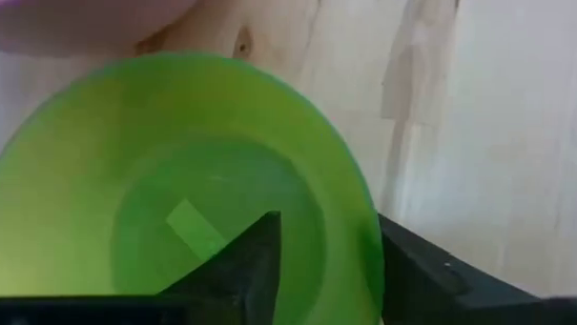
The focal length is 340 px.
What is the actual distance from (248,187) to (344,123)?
4.6cm

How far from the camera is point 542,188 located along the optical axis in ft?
0.41

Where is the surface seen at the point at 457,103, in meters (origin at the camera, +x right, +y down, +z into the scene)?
(0.066, -0.023, 0.132)

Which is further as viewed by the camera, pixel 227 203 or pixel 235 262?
pixel 227 203

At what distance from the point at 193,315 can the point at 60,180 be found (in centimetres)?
10.3

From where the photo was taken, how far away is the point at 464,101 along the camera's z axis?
0.434 ft

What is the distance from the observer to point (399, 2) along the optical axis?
0.465ft

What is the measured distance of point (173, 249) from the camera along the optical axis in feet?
0.42

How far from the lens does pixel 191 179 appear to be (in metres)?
0.12

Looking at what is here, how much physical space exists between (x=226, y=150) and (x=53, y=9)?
0.06 m

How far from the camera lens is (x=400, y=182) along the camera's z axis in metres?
0.13

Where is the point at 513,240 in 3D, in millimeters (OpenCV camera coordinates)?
(82, 28, 122)

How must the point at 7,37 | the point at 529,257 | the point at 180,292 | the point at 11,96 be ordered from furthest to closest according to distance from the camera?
the point at 11,96, the point at 529,257, the point at 7,37, the point at 180,292

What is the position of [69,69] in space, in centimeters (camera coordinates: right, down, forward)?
(-10.1, -4.3, 15.7)

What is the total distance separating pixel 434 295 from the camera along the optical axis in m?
0.06

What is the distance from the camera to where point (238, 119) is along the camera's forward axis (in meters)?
0.12

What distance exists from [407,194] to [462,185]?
0.02 metres

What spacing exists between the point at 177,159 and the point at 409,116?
90mm

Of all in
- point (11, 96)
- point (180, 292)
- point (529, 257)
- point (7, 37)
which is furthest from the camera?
point (11, 96)

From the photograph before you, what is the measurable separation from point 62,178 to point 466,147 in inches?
5.73

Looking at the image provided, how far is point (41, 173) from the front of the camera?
11.1 cm

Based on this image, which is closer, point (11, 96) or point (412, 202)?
point (412, 202)

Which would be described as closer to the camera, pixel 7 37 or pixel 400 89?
pixel 7 37
